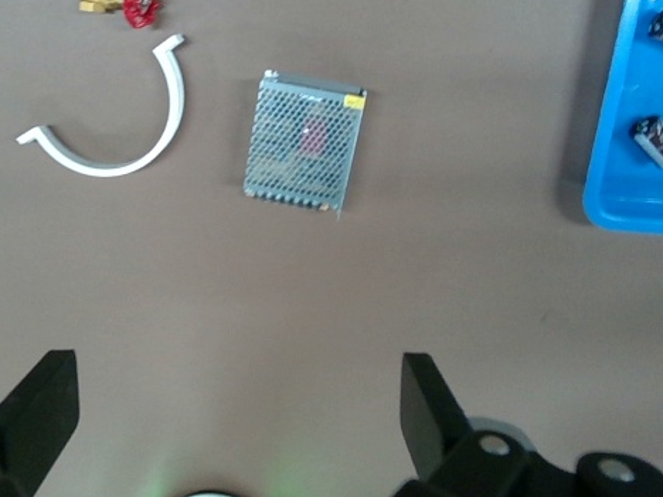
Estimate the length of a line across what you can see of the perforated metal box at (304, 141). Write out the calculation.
Real span ≈ 9.9 cm
Endpoints: (252, 131), (353, 151)
Apparent span = √((353 − 252)² + (151 − 131)²) = 103 px
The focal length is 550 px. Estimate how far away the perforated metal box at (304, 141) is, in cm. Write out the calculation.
Distance from the camera = focal length × real span / apparent span = 550 × 9.9 / 103 = 52.9 cm
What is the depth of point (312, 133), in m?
0.523
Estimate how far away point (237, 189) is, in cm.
58.1
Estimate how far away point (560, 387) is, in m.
0.620
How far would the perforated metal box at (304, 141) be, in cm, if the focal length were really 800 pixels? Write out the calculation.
Distance from the camera = focal length × real span / apparent span = 800 × 9.9 / 103 = 76.9 cm
